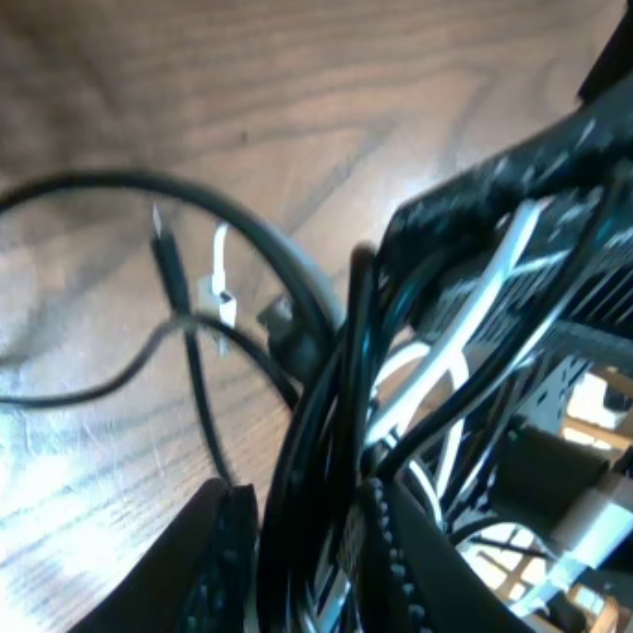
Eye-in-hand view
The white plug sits 13.3 cm from the gripper's fingertips.
